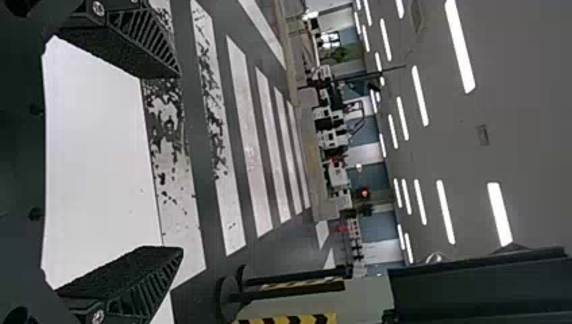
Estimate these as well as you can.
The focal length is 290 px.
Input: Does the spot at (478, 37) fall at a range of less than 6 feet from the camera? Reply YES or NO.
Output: NO
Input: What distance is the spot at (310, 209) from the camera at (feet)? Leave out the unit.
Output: 20.5
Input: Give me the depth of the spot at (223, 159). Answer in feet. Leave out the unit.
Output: 8.5
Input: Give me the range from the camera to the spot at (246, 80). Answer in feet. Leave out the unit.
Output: 12.0
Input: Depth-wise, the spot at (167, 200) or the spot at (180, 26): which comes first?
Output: spot at (167, 200)
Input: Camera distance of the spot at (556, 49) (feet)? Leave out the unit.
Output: 7.1
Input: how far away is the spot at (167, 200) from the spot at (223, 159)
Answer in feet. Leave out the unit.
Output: 2.9
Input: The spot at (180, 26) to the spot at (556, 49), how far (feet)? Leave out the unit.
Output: 9.4
